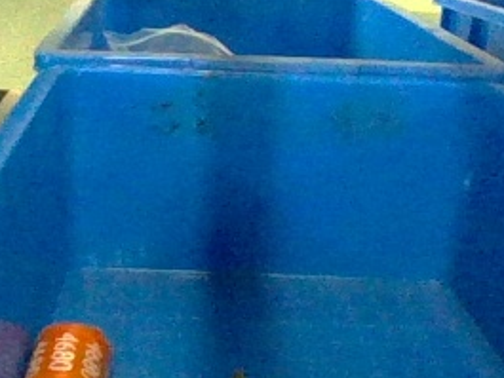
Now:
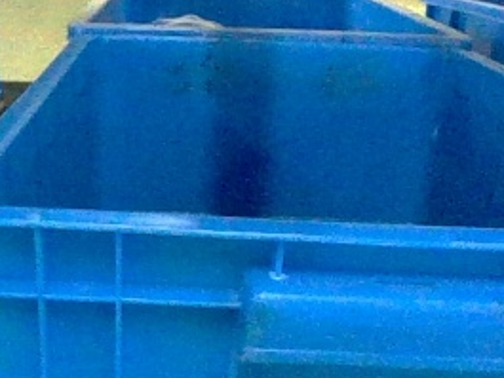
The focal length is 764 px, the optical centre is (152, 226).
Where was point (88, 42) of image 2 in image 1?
[58, 76]
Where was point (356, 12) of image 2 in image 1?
[365, 19]
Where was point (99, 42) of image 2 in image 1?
[71, 76]
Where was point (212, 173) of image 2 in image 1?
[205, 226]
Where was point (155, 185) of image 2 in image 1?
[138, 239]
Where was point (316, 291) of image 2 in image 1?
out of view
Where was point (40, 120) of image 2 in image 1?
out of view
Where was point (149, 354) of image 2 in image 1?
out of view
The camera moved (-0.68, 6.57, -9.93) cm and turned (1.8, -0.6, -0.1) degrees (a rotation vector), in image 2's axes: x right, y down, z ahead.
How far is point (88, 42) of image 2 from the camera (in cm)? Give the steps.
Match in image 1: (58, 76)
Lens distortion: small
Corrected for the turn = (58, 76) rotated by (-1.8, 0.6, 0.1) degrees = (67, 101)
Parallax in y = 101 − 42 = 59 px
Pixels from centre = 101 − 226 = -125 px
Depth = (focal length × move down − pixels from centre × move ahead) / parallax = (764 × 6.57 − (-125) × (-9.93)) / 59 = (5019.48 − 1241.25) / 59 = 3778.23 / 59 = 64.0 cm
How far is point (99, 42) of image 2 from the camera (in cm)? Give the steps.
Match in image 1: (71, 76)
Lens distortion: small
Corrected for the turn = (71, 76) rotated by (-1.8, 0.6, 0.1) degrees = (80, 101)
Parallax in y = 101 − 42 = 59 px
Pixels from centre = 101 − 226 = -125 px
Depth = (focal length × move down − pixels from centre × move ahead) / parallax = (764 × 6.57 − (-125) × (-9.93)) / 59 = (5019.48 − 1241.25) / 59 = 3778.23 / 59 = 64.0 cm
